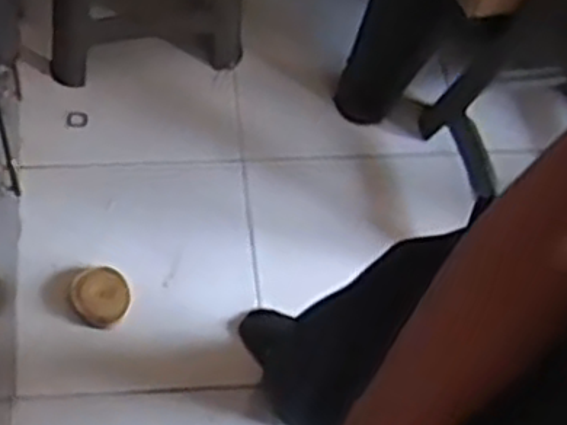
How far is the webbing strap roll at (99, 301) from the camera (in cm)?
147.1
